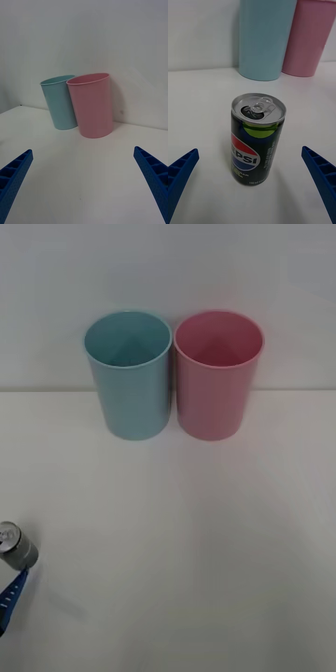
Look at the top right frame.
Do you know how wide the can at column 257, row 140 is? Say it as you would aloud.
five centimetres
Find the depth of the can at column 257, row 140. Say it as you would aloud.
twelve centimetres
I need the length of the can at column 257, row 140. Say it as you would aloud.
eleven centimetres
